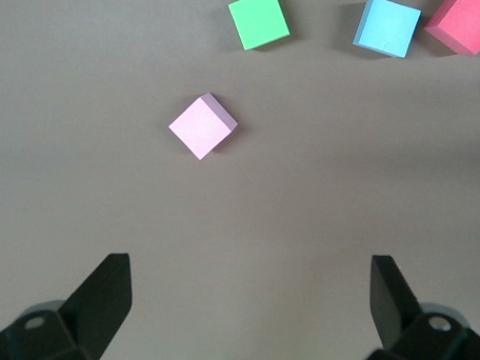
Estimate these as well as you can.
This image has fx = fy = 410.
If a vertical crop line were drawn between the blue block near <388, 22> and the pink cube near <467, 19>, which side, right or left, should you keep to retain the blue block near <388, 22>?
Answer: left
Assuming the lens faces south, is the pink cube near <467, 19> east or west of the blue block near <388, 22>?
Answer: west
